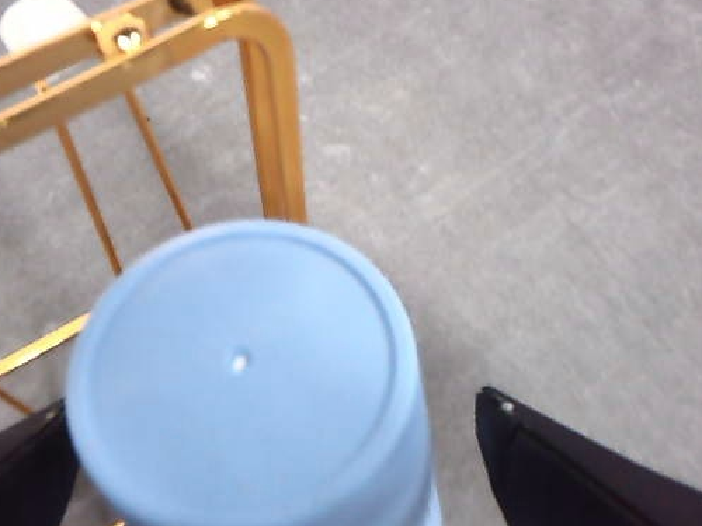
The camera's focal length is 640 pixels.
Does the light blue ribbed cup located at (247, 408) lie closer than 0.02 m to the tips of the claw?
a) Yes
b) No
b) No
